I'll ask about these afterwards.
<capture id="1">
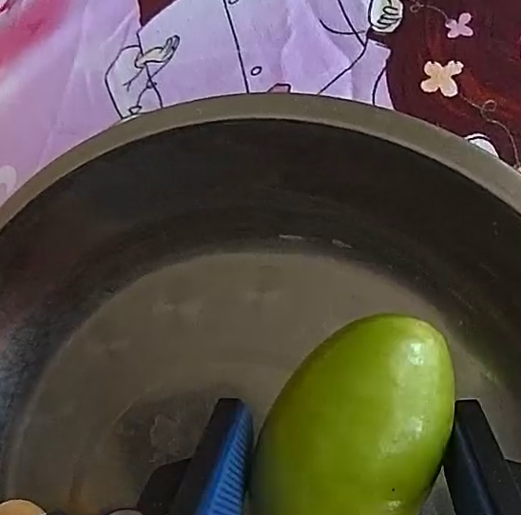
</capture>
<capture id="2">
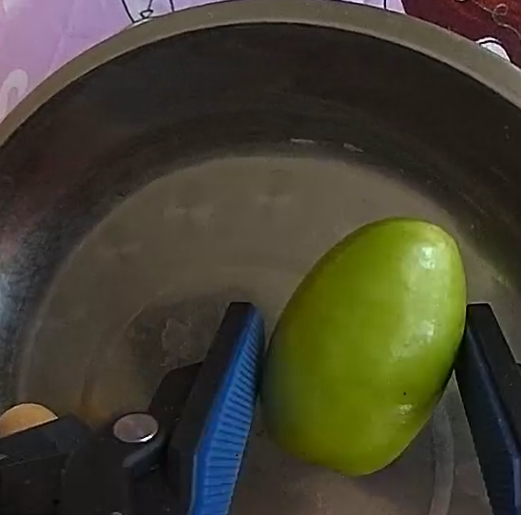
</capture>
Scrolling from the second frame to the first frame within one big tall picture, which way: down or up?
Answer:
Up
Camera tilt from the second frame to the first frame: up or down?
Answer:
Up
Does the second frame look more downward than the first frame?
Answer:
Yes
